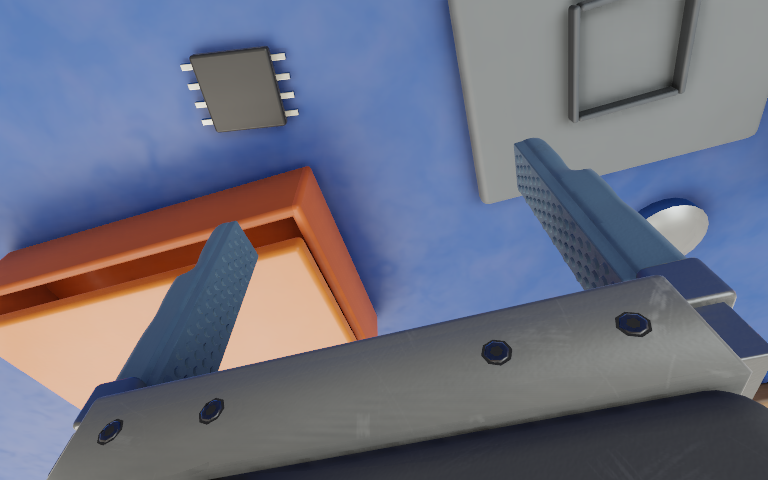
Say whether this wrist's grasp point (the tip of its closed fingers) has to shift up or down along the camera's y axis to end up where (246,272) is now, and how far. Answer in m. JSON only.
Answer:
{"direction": "down", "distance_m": 0.027}

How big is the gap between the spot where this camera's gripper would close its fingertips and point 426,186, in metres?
0.16

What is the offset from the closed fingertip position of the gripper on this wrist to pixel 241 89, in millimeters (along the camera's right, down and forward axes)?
(-90, -84, 97)

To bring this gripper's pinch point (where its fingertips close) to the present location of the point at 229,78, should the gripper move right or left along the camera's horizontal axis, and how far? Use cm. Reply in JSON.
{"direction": "left", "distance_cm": 9.6}

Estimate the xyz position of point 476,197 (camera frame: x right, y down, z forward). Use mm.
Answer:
(76, -35, 316)

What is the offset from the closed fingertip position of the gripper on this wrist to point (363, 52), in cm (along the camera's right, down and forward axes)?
(-1.0, -10.7, 9.4)

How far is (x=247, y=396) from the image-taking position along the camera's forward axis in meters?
0.07

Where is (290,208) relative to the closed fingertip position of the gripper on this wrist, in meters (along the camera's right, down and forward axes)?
(-0.057, -0.006, 0.093)

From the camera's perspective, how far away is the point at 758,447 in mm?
42

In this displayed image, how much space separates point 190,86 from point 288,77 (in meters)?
0.07

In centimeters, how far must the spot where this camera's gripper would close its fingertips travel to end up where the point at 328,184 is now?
15.8

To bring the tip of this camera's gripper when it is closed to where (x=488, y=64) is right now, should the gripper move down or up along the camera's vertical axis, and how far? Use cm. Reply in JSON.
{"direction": "up", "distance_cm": 9.6}

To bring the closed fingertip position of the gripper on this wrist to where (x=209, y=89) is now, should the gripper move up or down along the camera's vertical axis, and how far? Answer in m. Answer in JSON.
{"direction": "up", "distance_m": 0.084}

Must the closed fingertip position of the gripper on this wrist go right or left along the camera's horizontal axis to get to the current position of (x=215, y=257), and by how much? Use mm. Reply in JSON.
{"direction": "left", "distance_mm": 56}

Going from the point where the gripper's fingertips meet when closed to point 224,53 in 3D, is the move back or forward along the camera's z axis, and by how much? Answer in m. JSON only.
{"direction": "forward", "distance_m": 0.084}

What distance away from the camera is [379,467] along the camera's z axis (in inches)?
2.05

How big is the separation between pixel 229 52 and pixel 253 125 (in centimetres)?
4.6

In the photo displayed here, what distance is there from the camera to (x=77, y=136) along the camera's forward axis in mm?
274

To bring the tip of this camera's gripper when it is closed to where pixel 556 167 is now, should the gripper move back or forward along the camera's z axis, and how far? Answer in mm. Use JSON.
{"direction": "back", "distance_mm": 34}

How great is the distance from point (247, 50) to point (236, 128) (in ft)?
0.17
